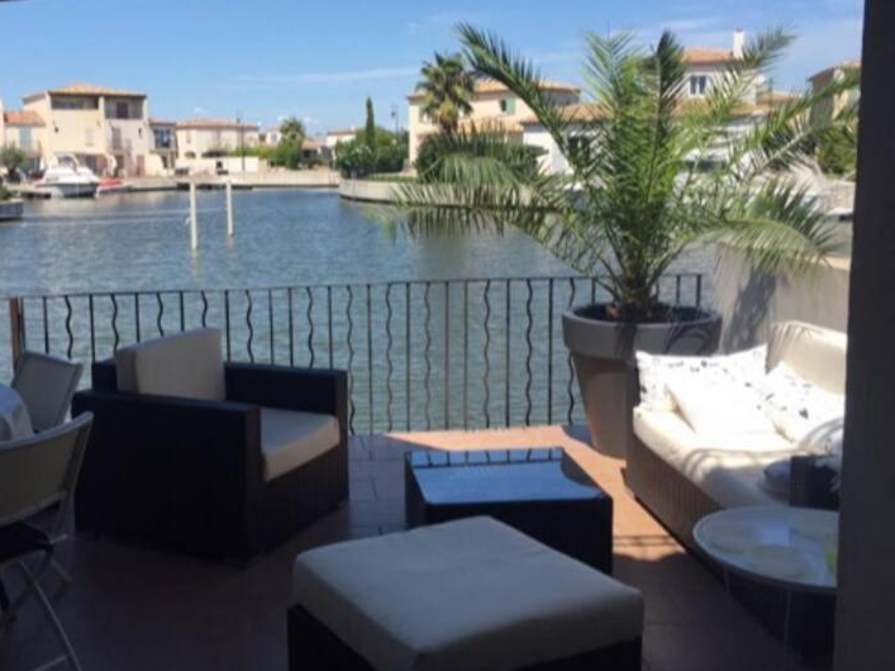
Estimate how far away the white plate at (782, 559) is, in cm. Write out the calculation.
Edge pixels: (746, 559), (812, 563)
True size ≈ 16.5 cm
Apparent size = √((812 - 746)² + (563 - 559)²) = 66 px
Focal length ≈ 880 px
Distance = focal length × true size / apparent size = 880 × 16.5 / 66 = 220.0 cm
